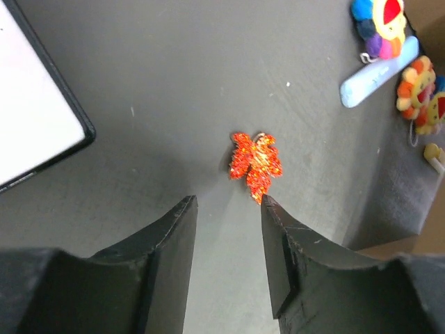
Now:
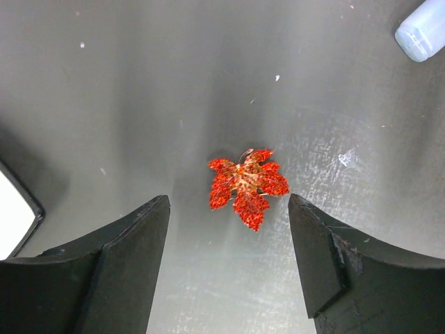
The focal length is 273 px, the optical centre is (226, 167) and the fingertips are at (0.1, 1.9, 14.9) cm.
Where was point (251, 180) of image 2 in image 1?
[261, 159]
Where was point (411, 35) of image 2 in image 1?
[348, 91]
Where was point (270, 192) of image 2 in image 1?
[272, 172]
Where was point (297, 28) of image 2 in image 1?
[304, 56]
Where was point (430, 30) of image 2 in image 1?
[356, 92]
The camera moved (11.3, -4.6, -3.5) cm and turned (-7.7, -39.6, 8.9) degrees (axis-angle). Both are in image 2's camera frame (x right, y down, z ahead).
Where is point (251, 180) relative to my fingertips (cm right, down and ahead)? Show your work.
Same point in image 1: (261, 159)
Lens distortion: small
Corrected for the turn = (261, 159) rotated by (7.7, 39.6, -8.9) degrees = (514, 80)
Shift in x = 514 - 251 = 263 px
Pixels from centre = 514 - 226 = 288 px
Depth = (focal length * move right - pixels from centre * move ahead) / shift = (273 * 11.3 - 288 * (-3.5)) / 263 = (3084.9 - (-1008)) / 263 = 4092.9 / 263 = 15.6 cm
Right of the camera = (x - centre x) * depth / focal length = (251 - 226) * 15.6 / 273 = 1.4 cm
Down from the camera = (y - centre y) * depth / focal length = (180 - 167) * 15.6 / 273 = 0.7 cm
From the fingertips = (right, down, depth) - fingertips = (1.4, 0.7, 15.6) - (0.1, 1.9, 14.9) = (1.3, -1.2, 0.7) cm
Between the fingers? maybe
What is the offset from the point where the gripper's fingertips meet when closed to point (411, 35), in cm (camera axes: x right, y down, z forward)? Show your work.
Same point in image 1: (348, 91)
Lens distortion: small
Corrected for the turn = (348, 91) rotated by (7.7, 39.6, -8.9) degrees = (772, -127)
Shift in x = 772 - 411 = 361 px
Pixels from centre = 772 - 226 = 546 px
Depth = (focal length * move right - pixels from centre * move ahead) / shift = (273 * 11.3 - 546 * (-3.5)) / 361 = (3084.9 - (-1911)) / 361 = 4995.9 / 361 = 13.8 cm
Right of the camera ~ 9.6 cm
Down from the camera ~ -6.8 cm
From the fingertips = (right, down, depth) - fingertips = (9.6, -6.8, 13.8) - (0.1, 1.9, 14.9) = (9.5, -8.7, -1.1) cm
Between the fingers? no
